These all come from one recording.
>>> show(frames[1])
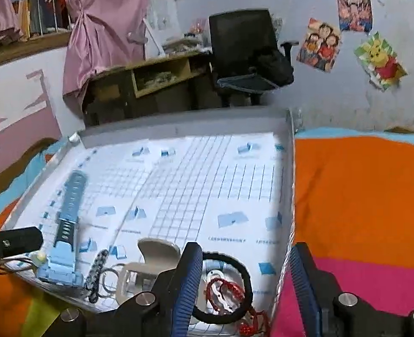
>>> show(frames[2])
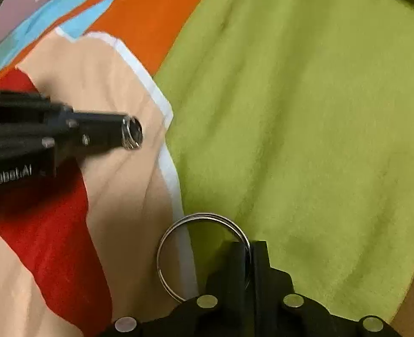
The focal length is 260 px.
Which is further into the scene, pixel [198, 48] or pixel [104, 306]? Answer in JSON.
{"value": "pixel [198, 48]"}

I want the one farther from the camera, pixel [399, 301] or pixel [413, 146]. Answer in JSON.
{"value": "pixel [413, 146]"}

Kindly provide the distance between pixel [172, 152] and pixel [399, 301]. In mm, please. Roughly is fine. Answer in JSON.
{"value_mm": 130}

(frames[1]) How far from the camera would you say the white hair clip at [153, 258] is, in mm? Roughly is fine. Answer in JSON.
{"value_mm": 162}

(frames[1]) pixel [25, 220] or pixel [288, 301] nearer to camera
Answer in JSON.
{"value": "pixel [288, 301]"}

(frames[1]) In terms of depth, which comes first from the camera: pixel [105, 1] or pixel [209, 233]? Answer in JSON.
{"value": "pixel [209, 233]"}

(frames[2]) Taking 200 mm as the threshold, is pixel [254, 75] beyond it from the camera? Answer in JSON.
{"value": false}

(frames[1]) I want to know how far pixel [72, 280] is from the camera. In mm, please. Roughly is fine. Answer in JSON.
{"value_mm": 172}

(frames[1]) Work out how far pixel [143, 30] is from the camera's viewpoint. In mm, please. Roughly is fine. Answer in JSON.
{"value_mm": 1504}

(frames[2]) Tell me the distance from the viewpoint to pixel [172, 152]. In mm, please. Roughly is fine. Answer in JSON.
{"value_mm": 135}

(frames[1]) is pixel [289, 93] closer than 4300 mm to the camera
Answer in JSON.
{"value": true}

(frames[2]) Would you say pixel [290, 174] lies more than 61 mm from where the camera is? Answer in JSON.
{"value": true}

